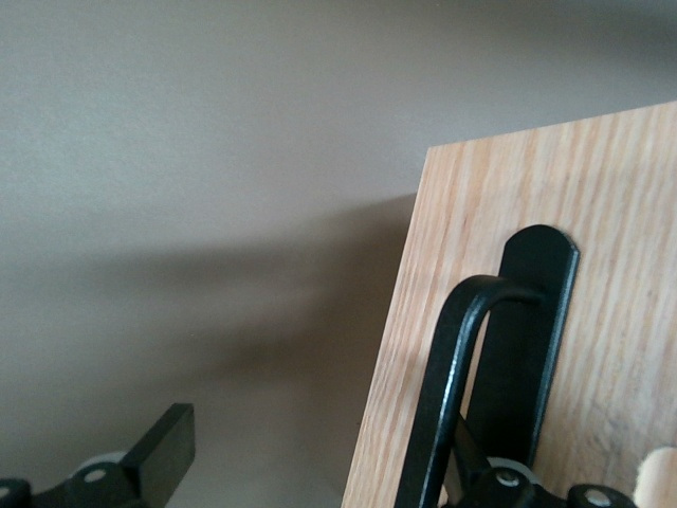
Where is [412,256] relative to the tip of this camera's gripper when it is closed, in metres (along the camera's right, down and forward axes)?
(0.050, -0.054, 0.054)

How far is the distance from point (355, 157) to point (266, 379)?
0.723ft

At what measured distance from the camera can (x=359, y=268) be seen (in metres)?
0.400

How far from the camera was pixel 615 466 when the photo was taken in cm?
12.1

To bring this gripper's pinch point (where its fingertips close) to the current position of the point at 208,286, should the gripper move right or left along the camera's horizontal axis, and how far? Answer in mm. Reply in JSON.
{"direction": "left", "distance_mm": 98}

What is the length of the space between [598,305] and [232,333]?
0.286 meters

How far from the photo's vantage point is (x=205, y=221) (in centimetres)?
33.2

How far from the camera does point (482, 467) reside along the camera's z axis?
10.8 cm

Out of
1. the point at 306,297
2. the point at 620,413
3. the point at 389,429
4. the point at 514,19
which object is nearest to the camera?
the point at 620,413

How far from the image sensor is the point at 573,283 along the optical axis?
14.4cm

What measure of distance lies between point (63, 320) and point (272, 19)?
28.4 centimetres

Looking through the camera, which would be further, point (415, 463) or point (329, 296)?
point (329, 296)

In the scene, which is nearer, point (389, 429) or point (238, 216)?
point (389, 429)

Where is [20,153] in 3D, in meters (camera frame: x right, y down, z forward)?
(-0.216, -0.071, 0.275)

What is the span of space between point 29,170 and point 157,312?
0.131 metres

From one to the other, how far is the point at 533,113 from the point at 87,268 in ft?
1.560

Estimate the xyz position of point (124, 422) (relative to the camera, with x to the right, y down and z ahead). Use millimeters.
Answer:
(-172, 129, 322)

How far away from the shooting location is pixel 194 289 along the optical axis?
1.098 ft

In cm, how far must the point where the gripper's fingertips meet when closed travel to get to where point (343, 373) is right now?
25.1

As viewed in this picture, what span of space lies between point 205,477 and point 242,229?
0.220 m

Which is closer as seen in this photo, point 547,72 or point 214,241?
point 214,241

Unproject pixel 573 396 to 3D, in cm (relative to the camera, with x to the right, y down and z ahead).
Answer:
(7.7, 4.5, 13.5)

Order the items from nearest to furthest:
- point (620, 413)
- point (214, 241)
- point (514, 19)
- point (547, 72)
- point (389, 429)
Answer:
1. point (620, 413)
2. point (389, 429)
3. point (214, 241)
4. point (514, 19)
5. point (547, 72)

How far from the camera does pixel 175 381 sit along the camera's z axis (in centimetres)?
33.6

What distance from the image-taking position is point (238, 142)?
33.6cm

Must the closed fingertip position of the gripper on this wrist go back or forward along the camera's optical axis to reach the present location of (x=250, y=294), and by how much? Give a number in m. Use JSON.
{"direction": "forward", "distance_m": 0.192}

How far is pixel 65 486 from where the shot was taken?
0.099 metres
